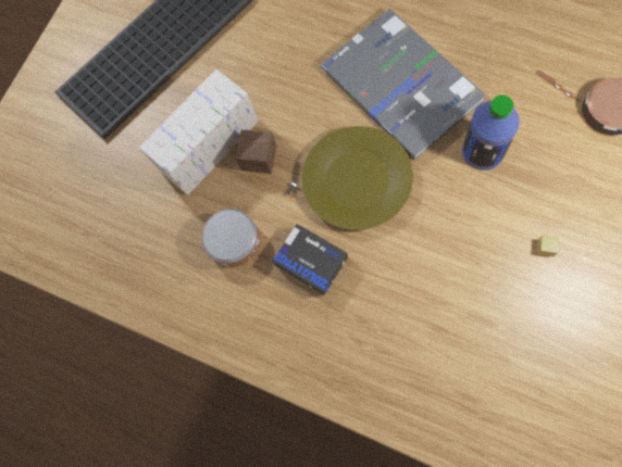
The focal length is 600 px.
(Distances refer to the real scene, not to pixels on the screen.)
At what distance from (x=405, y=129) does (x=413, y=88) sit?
0.239ft

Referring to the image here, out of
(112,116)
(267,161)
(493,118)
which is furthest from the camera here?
(112,116)

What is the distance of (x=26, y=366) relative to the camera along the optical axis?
1.793 metres

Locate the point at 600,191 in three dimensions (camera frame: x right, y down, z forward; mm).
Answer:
(436, -64, 899)

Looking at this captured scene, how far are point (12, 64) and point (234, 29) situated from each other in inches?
55.66

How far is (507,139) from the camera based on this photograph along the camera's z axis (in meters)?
0.827

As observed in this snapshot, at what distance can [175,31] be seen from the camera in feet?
3.415

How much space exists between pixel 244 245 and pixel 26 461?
1252mm

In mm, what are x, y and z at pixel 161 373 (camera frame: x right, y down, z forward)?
(-433, 406, 1745)

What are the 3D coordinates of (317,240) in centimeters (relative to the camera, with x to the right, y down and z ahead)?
(0.9, 1.0, 89.3)

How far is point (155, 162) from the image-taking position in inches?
35.12

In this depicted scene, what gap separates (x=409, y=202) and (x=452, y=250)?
9.9 cm

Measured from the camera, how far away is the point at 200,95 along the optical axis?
91.0cm

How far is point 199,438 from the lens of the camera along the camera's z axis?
66.24 inches

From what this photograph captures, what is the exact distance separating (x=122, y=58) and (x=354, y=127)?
0.422 metres

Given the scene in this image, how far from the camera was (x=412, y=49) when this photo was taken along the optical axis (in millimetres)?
981

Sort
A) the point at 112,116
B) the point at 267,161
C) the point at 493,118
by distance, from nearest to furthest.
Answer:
the point at 493,118 < the point at 267,161 < the point at 112,116

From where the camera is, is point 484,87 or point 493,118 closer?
point 493,118

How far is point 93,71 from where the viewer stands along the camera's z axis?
1034mm

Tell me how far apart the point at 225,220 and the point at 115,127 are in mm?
270

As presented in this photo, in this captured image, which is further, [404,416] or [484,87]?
[484,87]

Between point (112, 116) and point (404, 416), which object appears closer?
point (404, 416)

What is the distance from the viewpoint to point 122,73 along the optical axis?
3.371 feet
